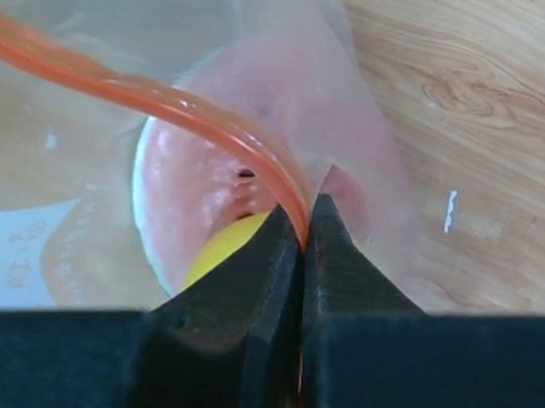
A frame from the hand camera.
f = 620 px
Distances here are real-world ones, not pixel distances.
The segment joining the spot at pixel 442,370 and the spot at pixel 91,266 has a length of 38 centimeters.
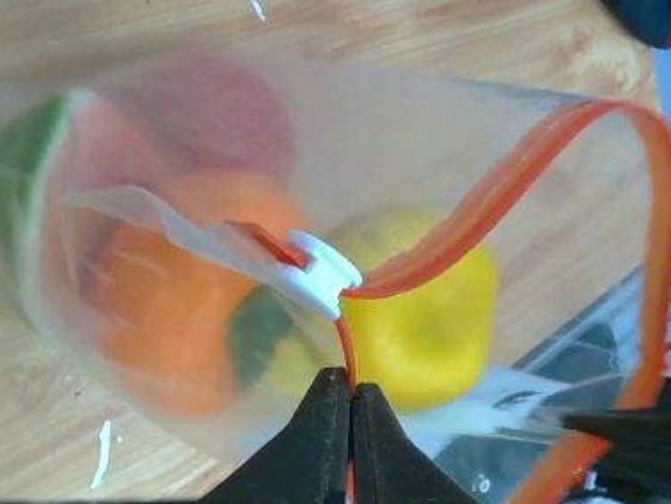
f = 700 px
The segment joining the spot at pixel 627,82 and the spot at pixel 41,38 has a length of 47 centimeters.
